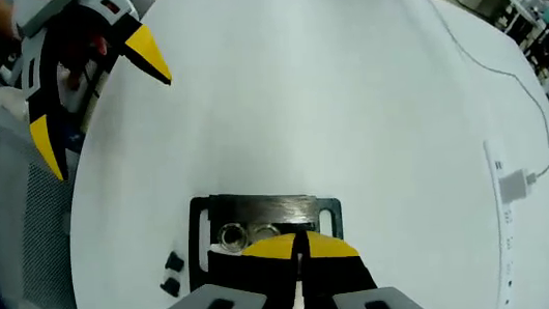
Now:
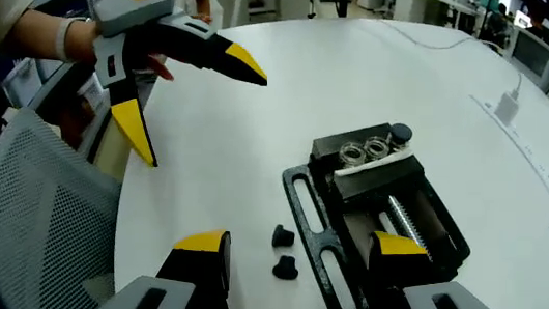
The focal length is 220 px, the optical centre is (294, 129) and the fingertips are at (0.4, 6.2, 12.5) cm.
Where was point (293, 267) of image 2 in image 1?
[177, 291]
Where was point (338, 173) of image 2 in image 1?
[212, 248]
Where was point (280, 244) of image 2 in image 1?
[171, 267]
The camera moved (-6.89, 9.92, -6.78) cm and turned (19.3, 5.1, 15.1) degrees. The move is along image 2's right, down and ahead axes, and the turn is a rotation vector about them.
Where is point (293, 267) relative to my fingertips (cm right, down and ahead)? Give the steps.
In image 1: (177, 291)
Lens distortion: too large to triangulate
Depth ≈ 13.7 cm
Right of the camera ≈ -0.1 cm
Down from the camera ≈ 10.0 cm
From the fingertips = (right, down, depth) - fingertips = (-0.1, 10.0, 13.7) - (0.4, 6.2, 12.5) = (-0.5, 3.8, 1.2) cm
Between the fingers? no
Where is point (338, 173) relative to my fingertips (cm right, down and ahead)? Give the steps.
In image 1: (212, 248)
Lens distortion: too large to triangulate
Depth ≈ 15.4 cm
Right of the camera ≈ 3.2 cm
Down from the camera ≈ 3.2 cm
From the fingertips = (right, down, depth) - fingertips = (3.2, 3.2, 15.4) - (0.4, 6.2, 12.5) = (2.8, -3.0, 2.9) cm
Between the fingers? no
